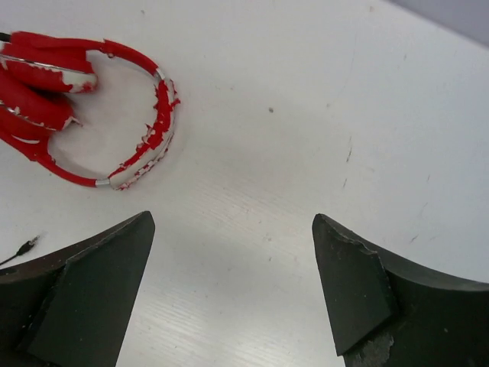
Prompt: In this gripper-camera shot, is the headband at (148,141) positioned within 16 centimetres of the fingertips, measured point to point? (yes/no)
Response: no

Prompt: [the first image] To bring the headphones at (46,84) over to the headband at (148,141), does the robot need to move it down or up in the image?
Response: down

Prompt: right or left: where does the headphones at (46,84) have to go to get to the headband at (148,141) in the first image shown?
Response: right

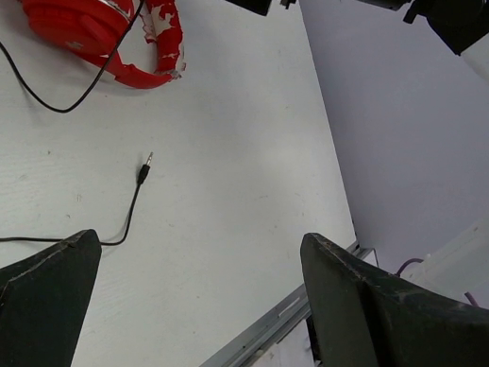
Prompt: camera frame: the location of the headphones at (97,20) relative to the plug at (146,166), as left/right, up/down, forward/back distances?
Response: 2.2 centimetres to the left, 10.6 centimetres up and 9.6 centimetres back

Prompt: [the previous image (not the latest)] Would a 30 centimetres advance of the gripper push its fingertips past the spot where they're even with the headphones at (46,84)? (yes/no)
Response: yes

